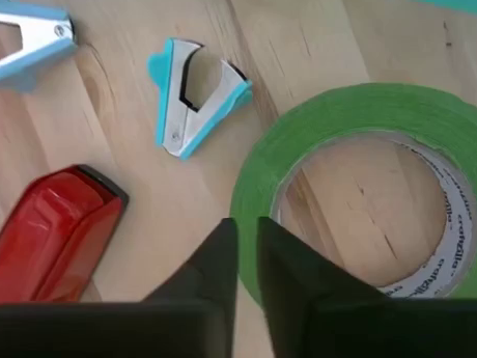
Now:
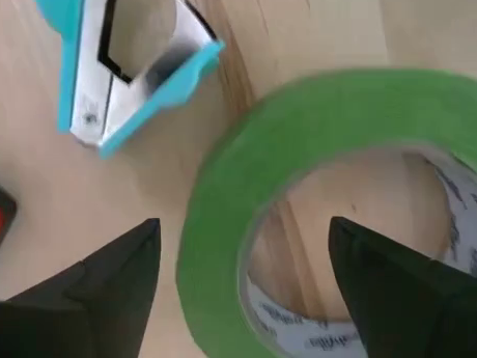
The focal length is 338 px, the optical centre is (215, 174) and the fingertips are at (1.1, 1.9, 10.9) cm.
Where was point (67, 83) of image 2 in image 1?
[162, 116]
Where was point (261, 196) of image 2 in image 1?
[282, 174]
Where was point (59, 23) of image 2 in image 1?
[158, 81]
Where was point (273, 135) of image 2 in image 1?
[287, 135]
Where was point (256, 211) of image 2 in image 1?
[279, 184]
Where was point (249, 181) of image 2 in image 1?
[273, 164]
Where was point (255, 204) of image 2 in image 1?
[278, 180]
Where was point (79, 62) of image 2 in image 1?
[168, 102]
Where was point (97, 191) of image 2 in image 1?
[179, 184]
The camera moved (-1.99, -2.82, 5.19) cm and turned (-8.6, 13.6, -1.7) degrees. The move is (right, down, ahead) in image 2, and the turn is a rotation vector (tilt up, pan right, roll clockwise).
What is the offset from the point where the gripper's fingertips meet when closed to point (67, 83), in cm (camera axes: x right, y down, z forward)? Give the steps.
In image 1: (162, 116)
Lens distortion: small
With the camera's turn undone = (162, 116) rotated by (8.6, -13.6, 1.7) degrees = (74, 53)
Disparity in y = 53 - 83 = -30 px
Pixels from centre = 53 - 174 = -121 px
Depth = (focal length * move down - pixels from centre * move ahead) / disparity = (338 * (-2.82) - (-121) * 5.19) / (-30) = (-953.16 - (-627.99)) / (-30) = -325.17 / (-30) = 10.8 cm
Right of the camera = (x - centre x) * depth / focal length = (67 - 215) * 10.8 / 338 = -4.7 cm
Down from the camera = (y - centre y) * depth / focal length = (83 - 174) * 10.8 / 338 = -2.9 cm
From the fingertips = (right, down, depth) - fingertips = (-4.7, -2.9, 10.8) - (1.1, 1.9, 10.9) = (-5.8, -4.8, -0.1) cm
Between the fingers? no
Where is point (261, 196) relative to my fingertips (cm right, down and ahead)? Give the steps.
In image 1: (282, 174)
Lens distortion: small
With the camera's turn undone = (282, 174) rotated by (8.6, -13.6, 1.7) degrees = (202, 124)
Disparity in y = 124 - 196 = -72 px
Pixels from centre = 124 - 174 = -50 px
Depth = (focal length * move down - pixels from centre * move ahead) / disparity = (338 * (-2.82) - (-50) * 5.19) / (-72) = (-953.16 - (-259.5)) / (-72) = -693.66 / (-72) = 9.6 cm
Right of the camera = (x - centre x) * depth / focal length = (261 - 215) * 9.6 / 338 = 1.3 cm
Down from the camera = (y - centre y) * depth / focal length = (196 - 174) * 9.6 / 338 = 0.6 cm
From the fingertips = (right, down, depth) - fingertips = (1.3, 0.6, 9.6) - (1.1, 1.9, 10.9) = (0.2, -1.3, -1.3) cm
Between the fingers? maybe
